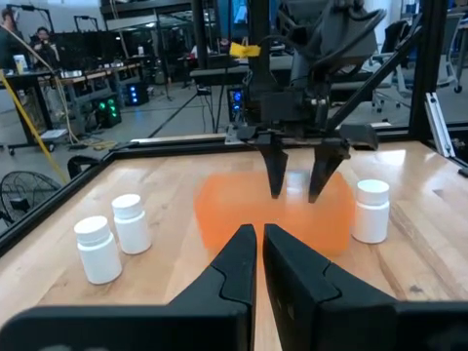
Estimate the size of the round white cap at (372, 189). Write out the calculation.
True size ≈ 3.2 cm
Edge pixels: (372, 179), (372, 205)
Apparent size = 205 - 179 = 26 px
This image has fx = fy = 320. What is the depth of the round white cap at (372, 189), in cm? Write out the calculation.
Distance = focal length * true size / apparent size = 320 * 3.2 / 26 = 39.4 cm
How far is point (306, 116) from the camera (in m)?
0.366
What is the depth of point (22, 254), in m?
0.434
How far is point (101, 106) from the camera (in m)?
4.228
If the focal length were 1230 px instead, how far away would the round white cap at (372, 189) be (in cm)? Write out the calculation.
Distance = focal length * true size / apparent size = 1230 * 3.2 / 26 = 151.4 cm
